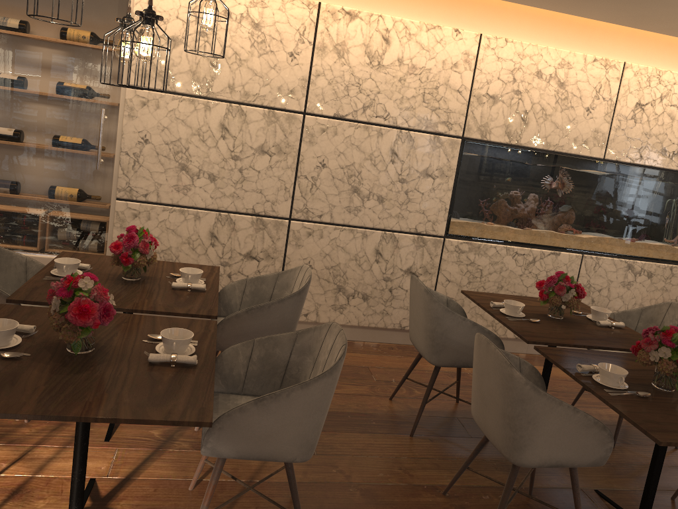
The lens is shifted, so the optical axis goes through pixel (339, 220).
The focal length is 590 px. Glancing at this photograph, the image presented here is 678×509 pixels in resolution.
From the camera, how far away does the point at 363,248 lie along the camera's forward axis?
4.55 m

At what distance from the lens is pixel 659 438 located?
6.98 feet

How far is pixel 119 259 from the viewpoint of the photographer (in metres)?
2.98

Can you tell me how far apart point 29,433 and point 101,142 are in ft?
6.52

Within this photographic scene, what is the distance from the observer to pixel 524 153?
4.68 metres

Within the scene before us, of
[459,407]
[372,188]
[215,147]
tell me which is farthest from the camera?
[372,188]

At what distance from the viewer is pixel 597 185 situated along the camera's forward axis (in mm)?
4847

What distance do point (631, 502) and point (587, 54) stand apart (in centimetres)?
321

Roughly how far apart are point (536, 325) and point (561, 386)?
1.36 m

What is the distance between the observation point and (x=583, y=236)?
4908 mm

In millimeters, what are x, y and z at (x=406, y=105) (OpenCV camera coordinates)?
(506, -862, 4411)

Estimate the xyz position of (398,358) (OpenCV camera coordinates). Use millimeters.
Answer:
(458, 1052, 4476)

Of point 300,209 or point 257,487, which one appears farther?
point 300,209

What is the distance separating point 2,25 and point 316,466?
11.2 feet

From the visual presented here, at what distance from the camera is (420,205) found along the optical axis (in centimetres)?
457

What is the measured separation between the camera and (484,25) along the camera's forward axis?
175 inches

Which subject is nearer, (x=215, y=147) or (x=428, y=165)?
(x=215, y=147)

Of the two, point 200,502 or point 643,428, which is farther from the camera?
point 200,502

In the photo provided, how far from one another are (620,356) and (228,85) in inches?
118

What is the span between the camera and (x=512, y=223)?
477 centimetres

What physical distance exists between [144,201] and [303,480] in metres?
2.32

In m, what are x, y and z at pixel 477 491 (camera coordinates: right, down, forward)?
(0.68, 1.33, 2.89)

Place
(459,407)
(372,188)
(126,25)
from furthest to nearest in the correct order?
(372,188), (459,407), (126,25)
